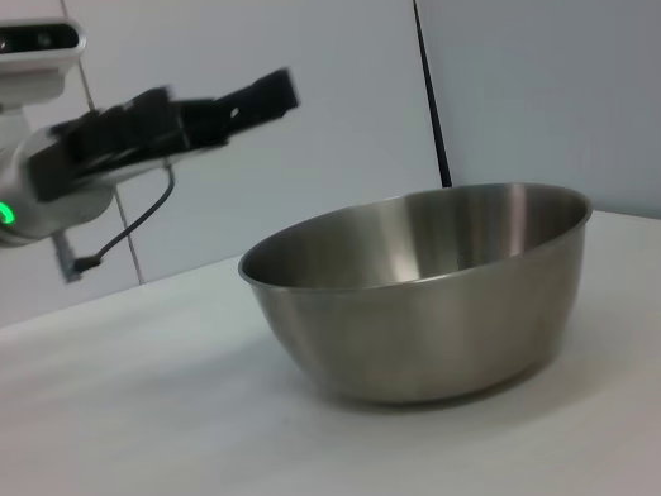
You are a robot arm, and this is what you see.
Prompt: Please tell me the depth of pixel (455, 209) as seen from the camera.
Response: 590 millimeters

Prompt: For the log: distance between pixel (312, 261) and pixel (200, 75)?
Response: 375 millimeters

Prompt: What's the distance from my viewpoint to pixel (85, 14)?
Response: 807 millimeters

